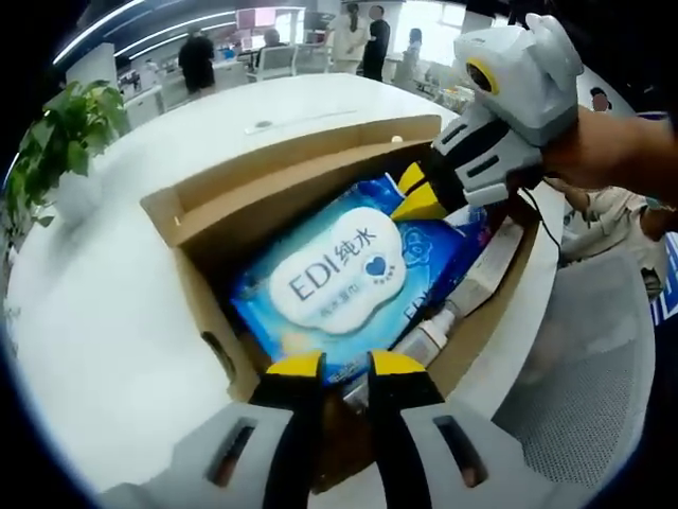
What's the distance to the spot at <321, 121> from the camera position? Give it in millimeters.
around 430 mm
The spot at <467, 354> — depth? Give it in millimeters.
around 110 mm
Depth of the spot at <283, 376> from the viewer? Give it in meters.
around 0.076 m
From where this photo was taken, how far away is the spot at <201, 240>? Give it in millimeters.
around 121 mm
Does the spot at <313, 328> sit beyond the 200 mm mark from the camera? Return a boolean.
false
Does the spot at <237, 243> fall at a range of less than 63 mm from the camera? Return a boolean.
false
